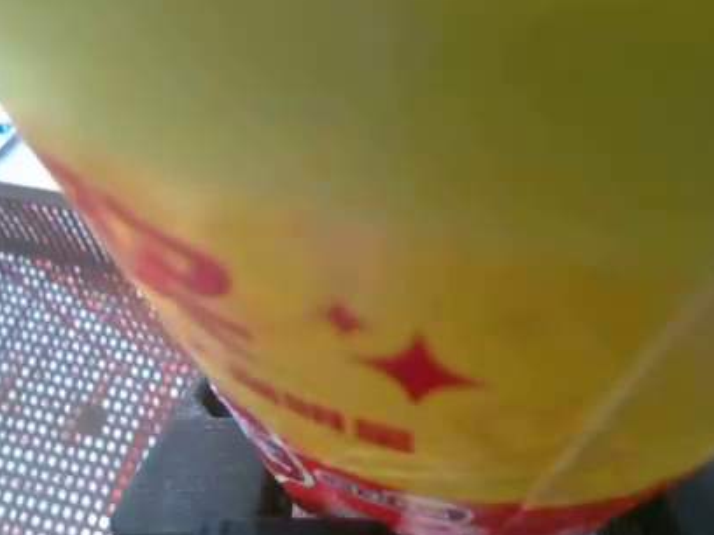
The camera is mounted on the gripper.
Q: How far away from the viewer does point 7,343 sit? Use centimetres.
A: 53.0
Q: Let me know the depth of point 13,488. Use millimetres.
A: 467
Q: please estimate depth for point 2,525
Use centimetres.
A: 45.4
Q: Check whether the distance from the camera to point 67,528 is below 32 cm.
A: nope
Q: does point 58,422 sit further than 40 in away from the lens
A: nope
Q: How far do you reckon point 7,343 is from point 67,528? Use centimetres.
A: 18.2
